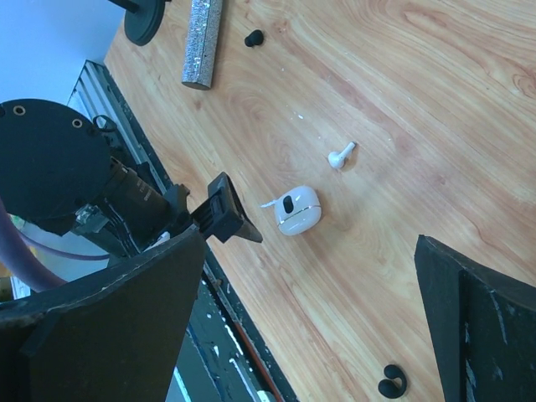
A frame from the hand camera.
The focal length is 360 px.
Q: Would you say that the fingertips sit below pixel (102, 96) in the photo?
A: yes
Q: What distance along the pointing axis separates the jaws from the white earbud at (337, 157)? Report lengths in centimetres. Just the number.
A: 17.8
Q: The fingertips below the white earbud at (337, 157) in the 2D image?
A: yes
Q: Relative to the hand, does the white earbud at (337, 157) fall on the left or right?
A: right
